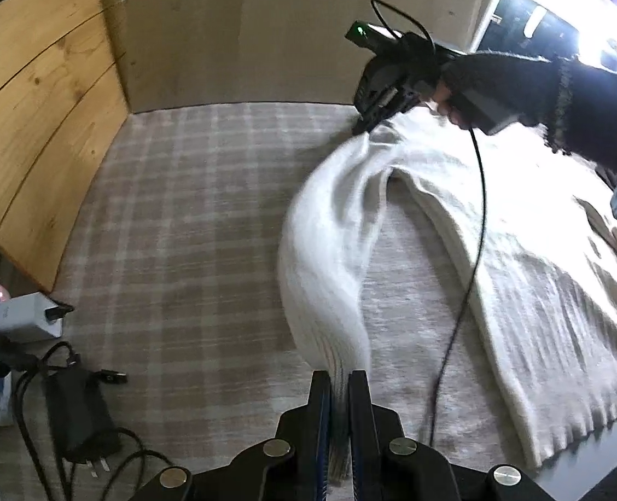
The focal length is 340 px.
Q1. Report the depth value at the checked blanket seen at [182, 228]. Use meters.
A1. 0.361

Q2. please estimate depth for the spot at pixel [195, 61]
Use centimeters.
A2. 45.2

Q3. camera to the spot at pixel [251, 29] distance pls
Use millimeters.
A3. 436

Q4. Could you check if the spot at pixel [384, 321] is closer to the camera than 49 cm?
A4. Yes.

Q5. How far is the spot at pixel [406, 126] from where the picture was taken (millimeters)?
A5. 563

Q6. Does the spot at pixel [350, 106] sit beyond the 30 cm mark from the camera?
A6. Yes.

